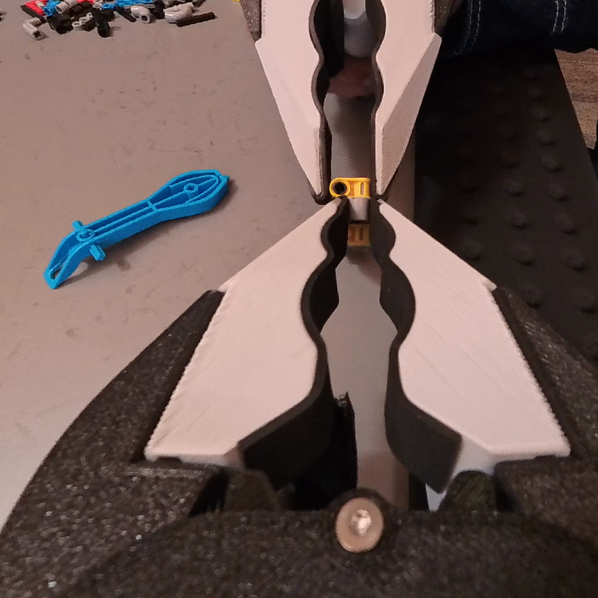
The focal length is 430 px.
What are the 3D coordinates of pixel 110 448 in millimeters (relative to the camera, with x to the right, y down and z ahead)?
(-26, 21, 72)

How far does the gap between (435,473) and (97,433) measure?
54mm

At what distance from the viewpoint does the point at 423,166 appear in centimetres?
22.2

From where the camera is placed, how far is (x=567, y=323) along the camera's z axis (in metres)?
0.166

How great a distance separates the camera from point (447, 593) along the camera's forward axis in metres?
0.048

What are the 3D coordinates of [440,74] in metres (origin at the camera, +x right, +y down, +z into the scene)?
(0.096, -0.151, 0.261)

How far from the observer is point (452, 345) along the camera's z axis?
7.9 cm

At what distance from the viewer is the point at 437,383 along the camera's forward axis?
0.240 ft

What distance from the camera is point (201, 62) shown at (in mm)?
313

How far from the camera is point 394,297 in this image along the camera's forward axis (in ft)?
0.342

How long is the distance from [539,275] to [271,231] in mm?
134

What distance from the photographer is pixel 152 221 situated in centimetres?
23.0

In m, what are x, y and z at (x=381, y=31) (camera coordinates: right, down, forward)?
(0.033, -0.103, 0.151)

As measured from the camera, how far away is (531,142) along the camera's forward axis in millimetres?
218
